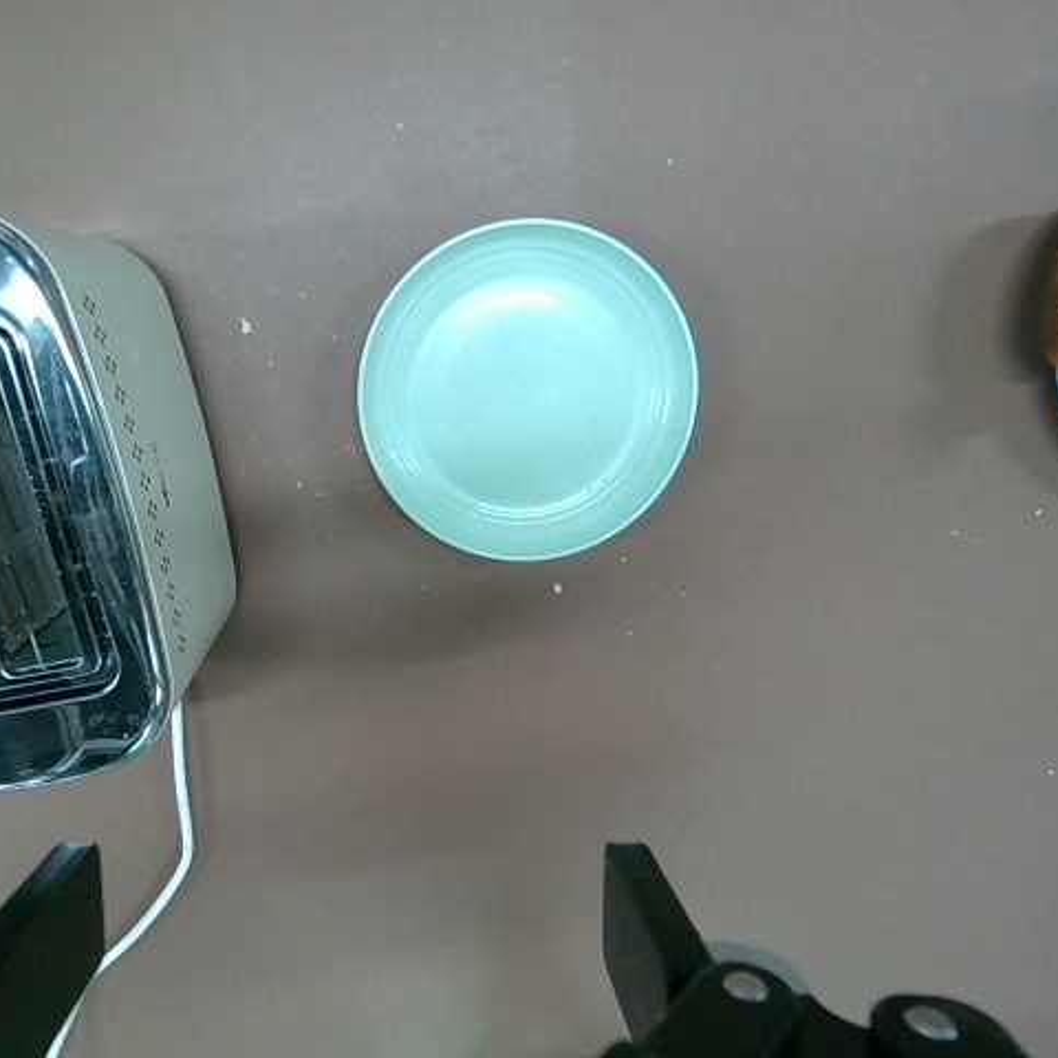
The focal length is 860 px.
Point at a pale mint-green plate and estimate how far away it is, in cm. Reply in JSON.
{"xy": [527, 369], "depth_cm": 51.4}
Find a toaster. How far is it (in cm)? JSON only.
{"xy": [14, 358], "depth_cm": 33.7}
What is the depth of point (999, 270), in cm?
50.8
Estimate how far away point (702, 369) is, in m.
0.521
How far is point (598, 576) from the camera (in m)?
0.555
